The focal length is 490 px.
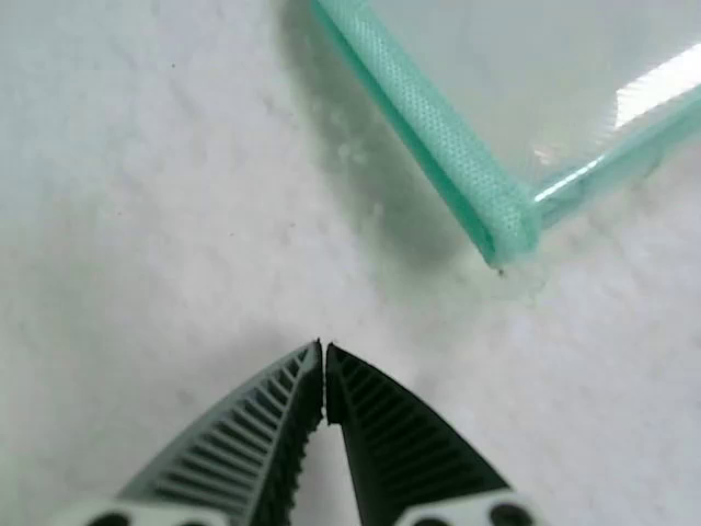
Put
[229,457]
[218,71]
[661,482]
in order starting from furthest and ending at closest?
[218,71] → [661,482] → [229,457]

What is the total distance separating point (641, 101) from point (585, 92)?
0.051 ft

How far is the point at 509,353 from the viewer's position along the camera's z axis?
0.14 m

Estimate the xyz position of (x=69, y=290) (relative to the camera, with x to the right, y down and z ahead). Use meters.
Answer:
(-0.089, 0.009, 0.157)

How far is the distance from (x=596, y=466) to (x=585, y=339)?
0.105ft

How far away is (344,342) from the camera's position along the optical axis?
0.465 feet

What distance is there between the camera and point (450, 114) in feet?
0.38

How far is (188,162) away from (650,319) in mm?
142

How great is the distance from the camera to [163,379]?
5.80 inches

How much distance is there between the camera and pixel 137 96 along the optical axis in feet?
0.55

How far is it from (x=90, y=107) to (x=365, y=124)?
9.6 centimetres

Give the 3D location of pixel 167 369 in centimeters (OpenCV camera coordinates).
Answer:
(-5.5, 3.1, 14.8)

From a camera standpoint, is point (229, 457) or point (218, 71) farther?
point (218, 71)

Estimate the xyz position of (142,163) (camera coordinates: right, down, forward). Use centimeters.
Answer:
(-6.8, -3.3, 16.2)

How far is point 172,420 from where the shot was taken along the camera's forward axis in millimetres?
145

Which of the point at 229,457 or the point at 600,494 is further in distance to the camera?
the point at 600,494

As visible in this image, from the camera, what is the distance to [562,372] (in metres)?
0.13

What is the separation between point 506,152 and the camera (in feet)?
0.47

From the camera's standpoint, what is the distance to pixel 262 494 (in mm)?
79

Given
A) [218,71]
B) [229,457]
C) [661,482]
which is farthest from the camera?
[218,71]

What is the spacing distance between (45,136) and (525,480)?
0.18 metres

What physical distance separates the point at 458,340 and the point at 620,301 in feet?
0.14
